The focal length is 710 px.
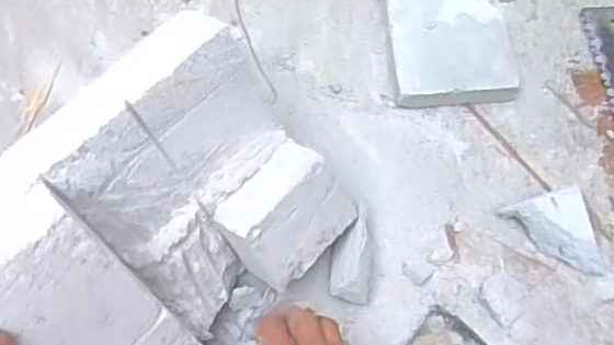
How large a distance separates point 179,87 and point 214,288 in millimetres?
172

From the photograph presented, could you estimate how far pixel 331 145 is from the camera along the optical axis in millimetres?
681

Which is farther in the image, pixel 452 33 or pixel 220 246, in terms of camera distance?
pixel 452 33

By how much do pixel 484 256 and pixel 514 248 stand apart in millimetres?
30

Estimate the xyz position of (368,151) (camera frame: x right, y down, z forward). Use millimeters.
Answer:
(59, -20, 674)

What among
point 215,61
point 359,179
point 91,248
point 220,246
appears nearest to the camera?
point 91,248

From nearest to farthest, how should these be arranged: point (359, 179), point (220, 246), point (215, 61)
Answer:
point (215, 61)
point (220, 246)
point (359, 179)

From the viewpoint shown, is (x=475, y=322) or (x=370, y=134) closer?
(x=475, y=322)

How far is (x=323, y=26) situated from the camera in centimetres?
73.9

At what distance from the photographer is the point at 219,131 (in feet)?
1.758

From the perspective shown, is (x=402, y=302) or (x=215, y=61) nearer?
(x=215, y=61)

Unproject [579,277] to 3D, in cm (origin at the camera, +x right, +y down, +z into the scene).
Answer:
(24.2, 9.3, 62.2)

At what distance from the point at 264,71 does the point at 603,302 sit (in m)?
0.385

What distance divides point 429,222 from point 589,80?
0.752ft

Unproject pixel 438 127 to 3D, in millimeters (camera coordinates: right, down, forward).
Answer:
(127, -44, 688)

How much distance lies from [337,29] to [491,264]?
0.941 ft

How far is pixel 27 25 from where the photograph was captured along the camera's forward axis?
2.420 feet

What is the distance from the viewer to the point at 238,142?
552mm

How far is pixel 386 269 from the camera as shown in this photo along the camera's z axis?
628mm

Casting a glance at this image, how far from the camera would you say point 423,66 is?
68.2 centimetres

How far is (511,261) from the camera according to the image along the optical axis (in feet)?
2.079

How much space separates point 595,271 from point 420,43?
0.878ft

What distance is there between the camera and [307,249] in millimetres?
577
